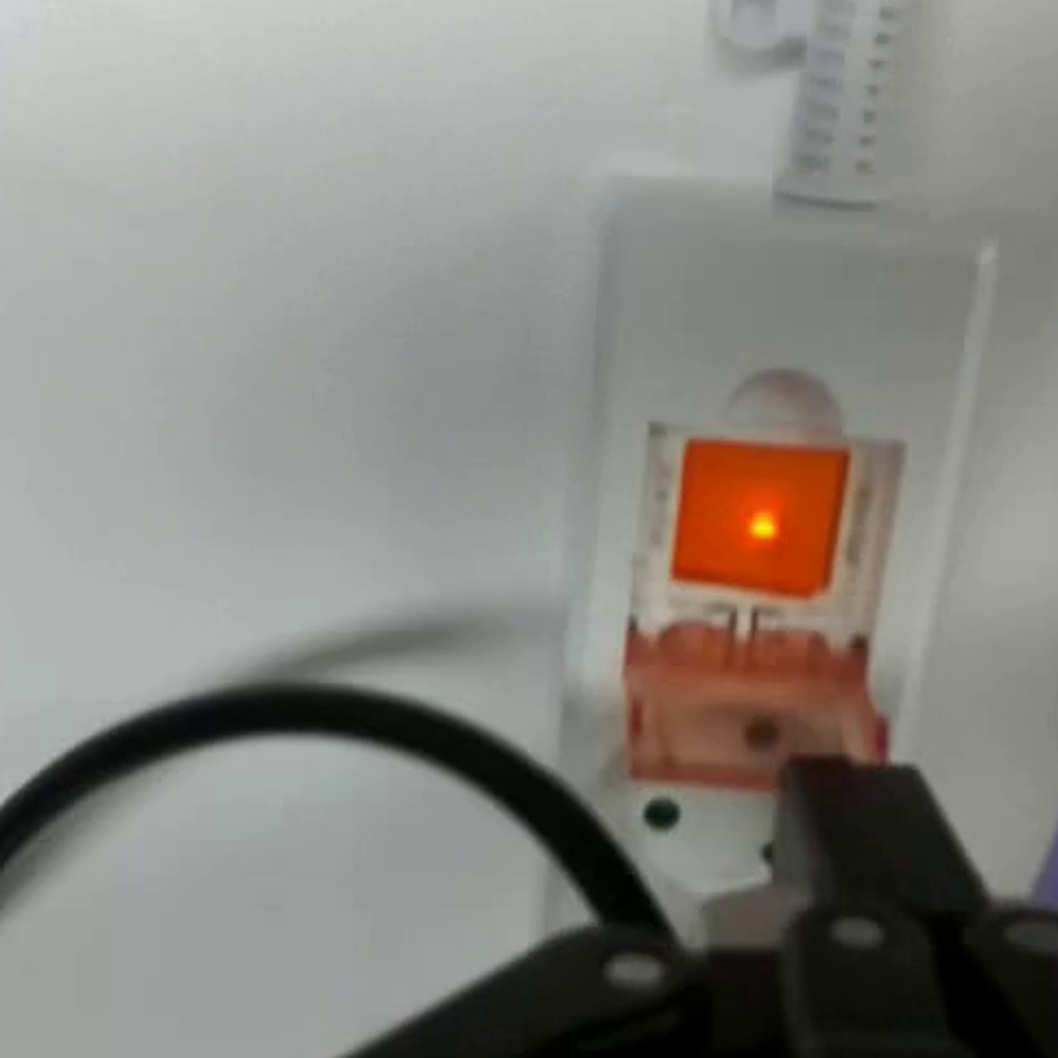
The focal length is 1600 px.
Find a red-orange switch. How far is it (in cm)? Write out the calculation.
Location: (762, 489)
Endpoints: (679, 509), (839, 525)
Span in pixels = sqrt((839 - 679)^2 + (525 - 509)^2) = 161 px
Real span: about 2.1 cm
Depth = focal length * real span / span in pixels = 1600 * 2.1 / 161 = 20.9 cm
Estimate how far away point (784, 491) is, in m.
0.207
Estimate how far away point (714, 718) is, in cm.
20.7
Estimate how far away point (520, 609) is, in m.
0.254
